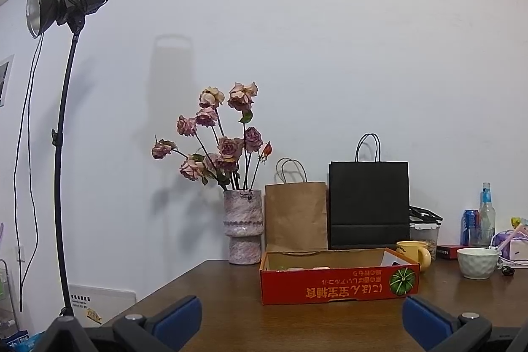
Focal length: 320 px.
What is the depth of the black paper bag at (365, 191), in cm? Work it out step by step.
Actual span ≈ 25.6 cm
Opposite edges: (329, 191), (408, 191)
Span in pixels = 408 - 329 = 79 px
Depth = focal length × actual span / span in pixels = 320 × 25.6 / 79 = 103.7 cm
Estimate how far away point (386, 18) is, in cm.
103.5
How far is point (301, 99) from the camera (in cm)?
107.2
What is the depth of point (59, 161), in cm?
77.7
